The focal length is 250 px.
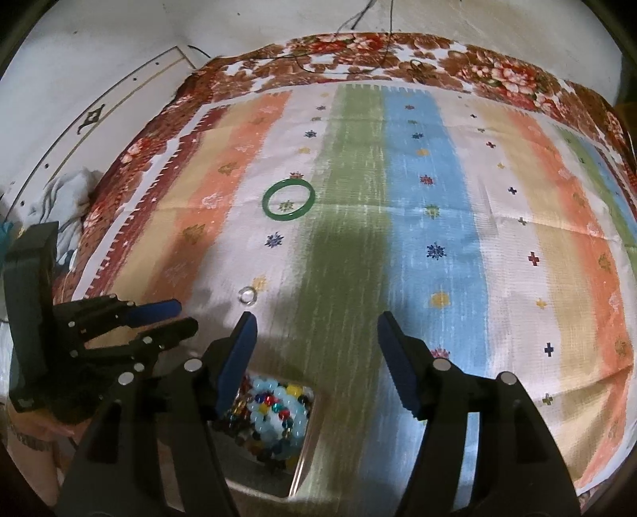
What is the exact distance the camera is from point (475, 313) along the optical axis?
0.684 feet

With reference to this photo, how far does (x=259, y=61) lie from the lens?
2.207 ft

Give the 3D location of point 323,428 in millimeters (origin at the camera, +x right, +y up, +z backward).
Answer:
(5, -154, -180)

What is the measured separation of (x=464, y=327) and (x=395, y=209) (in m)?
0.164

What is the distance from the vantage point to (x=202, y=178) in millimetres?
397

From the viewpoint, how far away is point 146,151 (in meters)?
0.522

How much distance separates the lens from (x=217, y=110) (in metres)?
0.564

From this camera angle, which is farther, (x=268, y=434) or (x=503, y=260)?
(x=503, y=260)

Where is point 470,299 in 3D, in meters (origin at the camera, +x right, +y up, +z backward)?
(0.159, -0.044, -0.217)

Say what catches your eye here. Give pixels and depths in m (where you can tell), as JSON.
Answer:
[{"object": "striped cloth", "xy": [438, 199], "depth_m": 0.289}, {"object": "clear box", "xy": [306, 449]}]

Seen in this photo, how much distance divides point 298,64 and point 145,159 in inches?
21.89

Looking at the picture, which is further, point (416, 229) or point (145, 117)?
point (145, 117)

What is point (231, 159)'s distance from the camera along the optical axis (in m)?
0.407

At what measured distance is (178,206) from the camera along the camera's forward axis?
369 millimetres

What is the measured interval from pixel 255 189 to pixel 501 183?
37.8 centimetres

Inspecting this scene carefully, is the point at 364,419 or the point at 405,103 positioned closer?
the point at 364,419

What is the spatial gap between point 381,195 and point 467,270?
0.477 feet

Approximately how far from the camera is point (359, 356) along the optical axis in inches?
8.41
